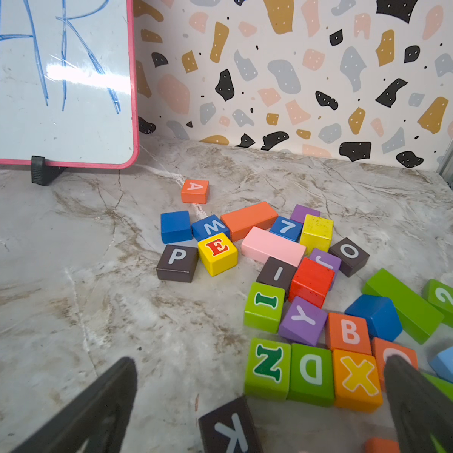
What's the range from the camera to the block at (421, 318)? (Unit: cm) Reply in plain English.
The block at (421, 318) lies at roughly 20.7 centimeters from the camera.
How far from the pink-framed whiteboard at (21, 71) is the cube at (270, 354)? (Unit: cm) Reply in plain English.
Measured point to point, the cube at (270, 354) and the pink-framed whiteboard at (21, 71) are 39.8 centimeters apart.
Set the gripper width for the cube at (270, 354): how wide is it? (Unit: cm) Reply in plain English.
Measured across, the cube at (270, 354) comes to 2.8 centimeters.
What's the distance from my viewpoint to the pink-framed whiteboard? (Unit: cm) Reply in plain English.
From the viewpoint of this photo, the pink-framed whiteboard is 29.5 centimeters away.
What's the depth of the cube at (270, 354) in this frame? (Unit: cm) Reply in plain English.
In camera coordinates, the cube at (270, 354) has a depth of 17.2 centimeters.
